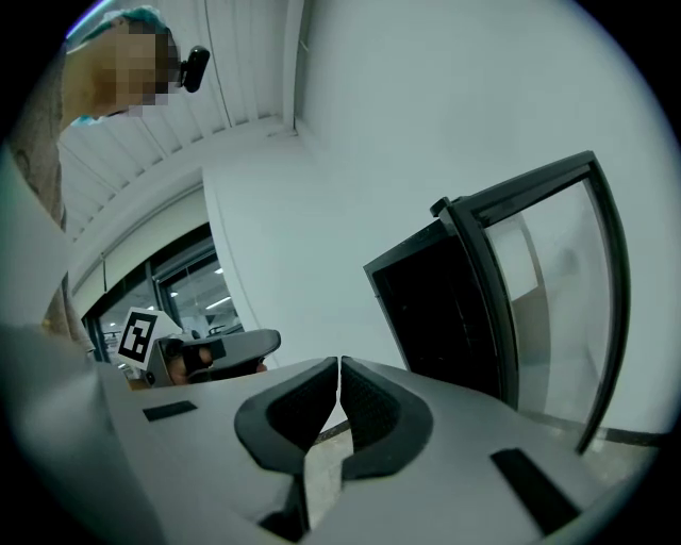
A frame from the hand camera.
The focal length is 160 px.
Along the camera's viewing axis, the point at 391,265 is 40.6 cm out.
Along the camera's viewing axis, the point at 301,180 is 123.8 cm out.
From the camera's viewpoint, the closer of the point at 380,291 and the point at 480,254 is the point at 480,254.
The point at 225,271 sits 99.0 cm from the camera.
The real-world distance between the point at 301,180 and the point at 225,271 is approximately 95.4 cm.
